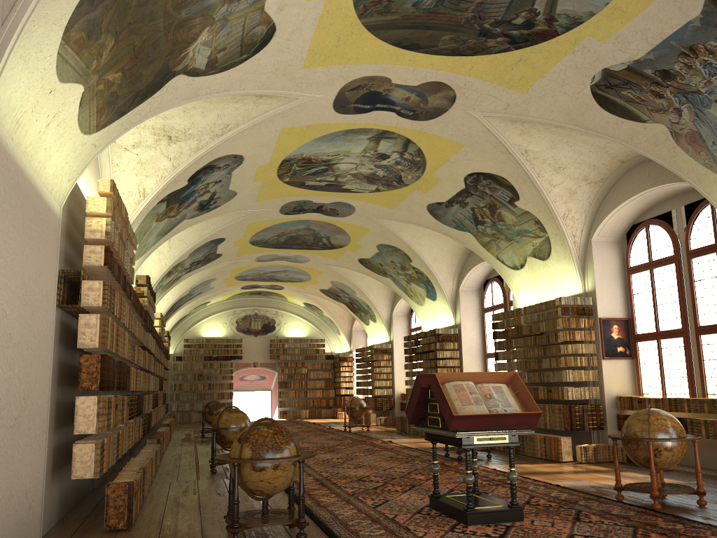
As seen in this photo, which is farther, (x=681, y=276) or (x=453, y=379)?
(x=681, y=276)

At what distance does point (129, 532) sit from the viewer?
8101mm

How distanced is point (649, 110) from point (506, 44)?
2788 mm

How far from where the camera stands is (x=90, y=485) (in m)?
11.8

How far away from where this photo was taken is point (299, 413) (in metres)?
36.9

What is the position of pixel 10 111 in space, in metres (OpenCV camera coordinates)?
(-3.17, -1.55, 5.66)

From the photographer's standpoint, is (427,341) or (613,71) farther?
(427,341)

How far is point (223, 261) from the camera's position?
25.6 metres

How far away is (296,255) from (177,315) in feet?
37.5

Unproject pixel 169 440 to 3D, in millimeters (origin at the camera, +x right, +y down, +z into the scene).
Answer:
(-6987, 5883, 22902)

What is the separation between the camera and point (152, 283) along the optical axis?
65.9 ft

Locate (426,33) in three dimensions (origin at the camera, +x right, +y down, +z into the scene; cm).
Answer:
(112, -406, 1017)

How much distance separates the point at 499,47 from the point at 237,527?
8470mm

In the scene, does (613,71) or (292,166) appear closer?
(613,71)

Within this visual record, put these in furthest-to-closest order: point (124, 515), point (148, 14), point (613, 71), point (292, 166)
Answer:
point (292, 166) > point (613, 71) > point (124, 515) > point (148, 14)

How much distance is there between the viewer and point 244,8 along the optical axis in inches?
321

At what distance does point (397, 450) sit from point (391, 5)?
40.0 ft

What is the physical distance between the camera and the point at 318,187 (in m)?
17.8

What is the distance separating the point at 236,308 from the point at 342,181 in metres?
22.4

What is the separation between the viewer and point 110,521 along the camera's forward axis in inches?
318

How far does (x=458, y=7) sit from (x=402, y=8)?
0.87 m

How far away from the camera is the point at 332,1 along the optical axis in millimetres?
8837

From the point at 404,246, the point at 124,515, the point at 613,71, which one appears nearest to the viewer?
the point at 124,515
